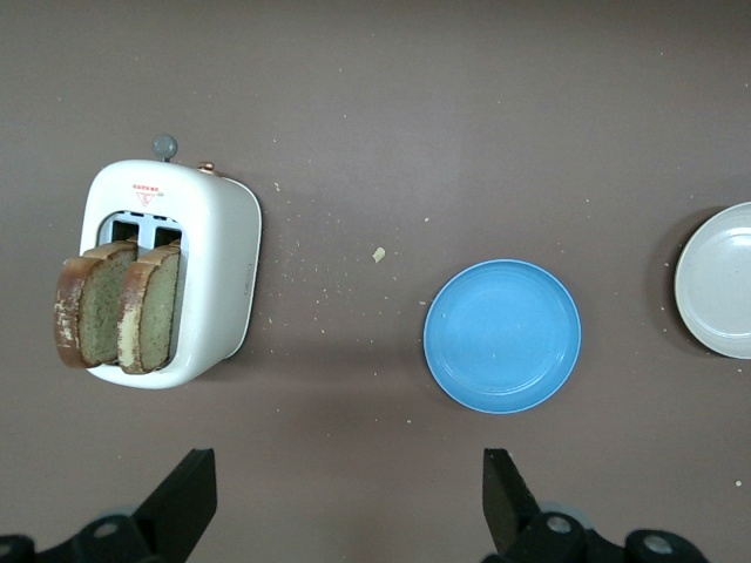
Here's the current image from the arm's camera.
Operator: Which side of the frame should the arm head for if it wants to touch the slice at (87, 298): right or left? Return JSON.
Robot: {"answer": "left"}
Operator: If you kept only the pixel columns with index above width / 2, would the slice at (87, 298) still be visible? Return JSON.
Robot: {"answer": "no"}
